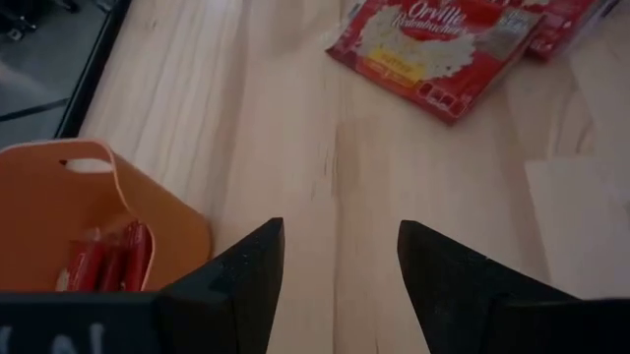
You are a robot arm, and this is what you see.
According to the wrist camera, the top popcorn bag near (431, 47) sits relative to the claw's center line at 6.9 cm up.
Along where the gripper points, the separation between its tips and the top popcorn bag near (431, 47) is 19.6 cm.
With respect to the fingers, the top popcorn bag near (431, 47) is located on the right.
